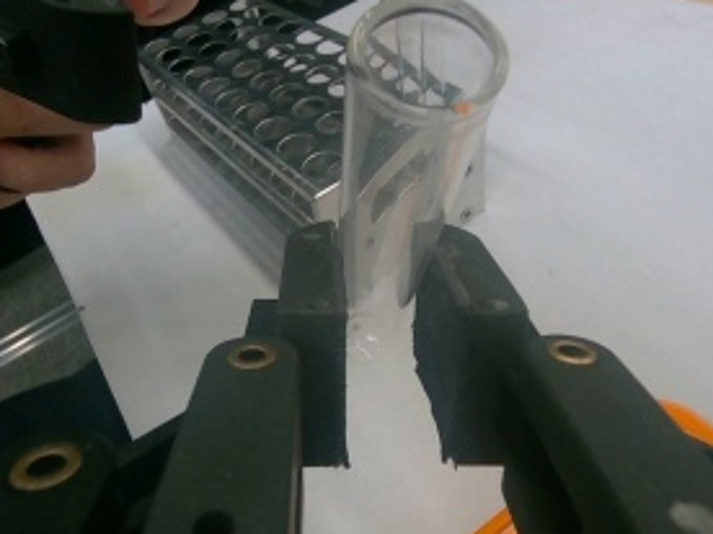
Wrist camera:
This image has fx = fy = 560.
Q1. When you look at this photo, can you tell me which of the two, the spot at pixel [574, 390] or the spot at pixel [616, 179], is positioned farther away from the camera that took it?
A1. spot at pixel [616, 179]

Q2. I want to know how far the spot at pixel [466, 212] is from the camera. I need it in cm. Digits only.
A2. 31.3

Q3. Find the depth of the spot at pixel [117, 287]. I need it in cm. Digits only.
A3. 33.1

